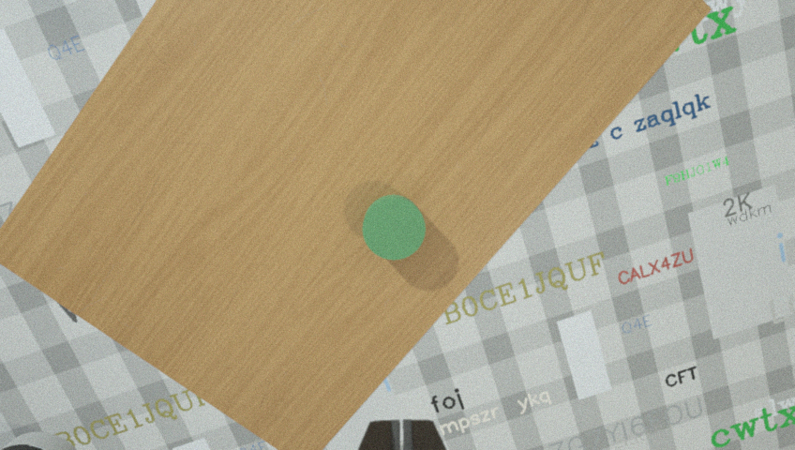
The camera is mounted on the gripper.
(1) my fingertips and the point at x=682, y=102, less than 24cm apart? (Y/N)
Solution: N
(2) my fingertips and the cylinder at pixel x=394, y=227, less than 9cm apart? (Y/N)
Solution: N
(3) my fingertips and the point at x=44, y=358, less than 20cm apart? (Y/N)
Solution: N
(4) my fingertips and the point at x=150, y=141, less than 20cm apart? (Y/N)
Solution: N
